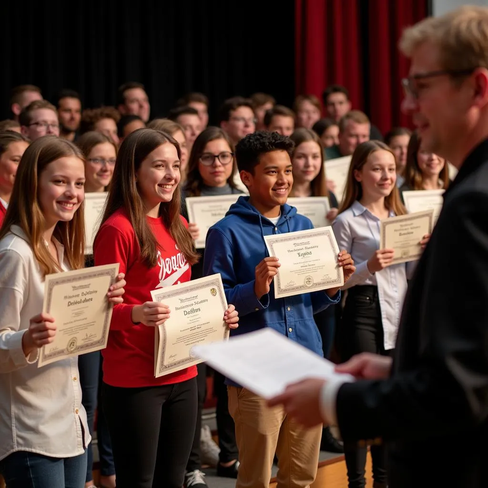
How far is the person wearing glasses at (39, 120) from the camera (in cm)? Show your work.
Opposite edges: (34, 101), (34, 140)
Actual size ≈ 26.1 cm
Size in the image = 140 - 101 = 39 px
Focal length ≈ 690 px
Depth = focal length × actual size / size in the image = 690 × 26.1 / 39 = 461.8 cm
